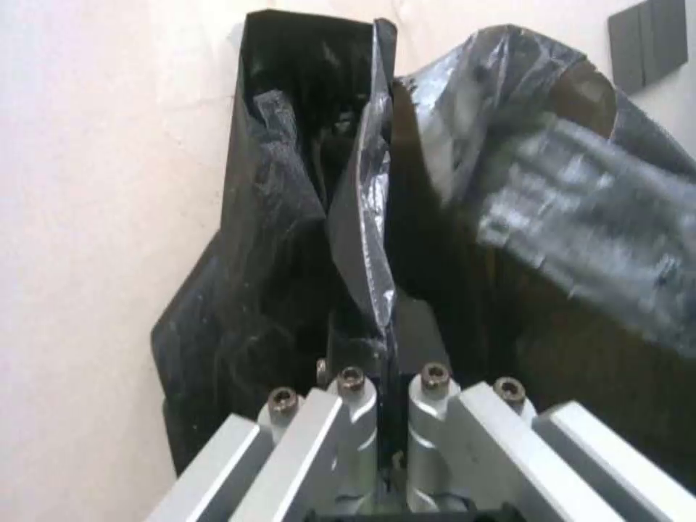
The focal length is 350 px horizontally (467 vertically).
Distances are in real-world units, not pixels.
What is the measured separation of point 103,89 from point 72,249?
3.63 inches

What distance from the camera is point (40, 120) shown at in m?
0.25

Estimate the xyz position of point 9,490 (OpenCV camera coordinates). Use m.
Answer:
(-0.243, 0.121, 0.249)

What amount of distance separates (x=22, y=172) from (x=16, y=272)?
54mm

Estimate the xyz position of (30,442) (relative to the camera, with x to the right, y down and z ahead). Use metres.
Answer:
(-0.230, 0.097, 0.251)

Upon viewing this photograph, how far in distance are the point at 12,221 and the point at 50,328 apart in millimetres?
62

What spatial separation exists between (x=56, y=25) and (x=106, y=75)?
0.122 feet

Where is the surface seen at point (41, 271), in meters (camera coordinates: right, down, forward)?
(-0.225, 0.004, 0.253)

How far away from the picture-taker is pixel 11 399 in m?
0.25

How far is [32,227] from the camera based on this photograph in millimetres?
251

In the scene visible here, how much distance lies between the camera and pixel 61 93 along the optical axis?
0.25 m

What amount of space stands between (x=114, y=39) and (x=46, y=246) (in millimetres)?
126

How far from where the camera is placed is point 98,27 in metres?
0.26

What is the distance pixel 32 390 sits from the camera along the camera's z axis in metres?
0.25

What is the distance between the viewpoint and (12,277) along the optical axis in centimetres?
25.0

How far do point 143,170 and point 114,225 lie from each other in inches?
1.52

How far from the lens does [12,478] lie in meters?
0.25

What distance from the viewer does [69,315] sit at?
0.847 ft
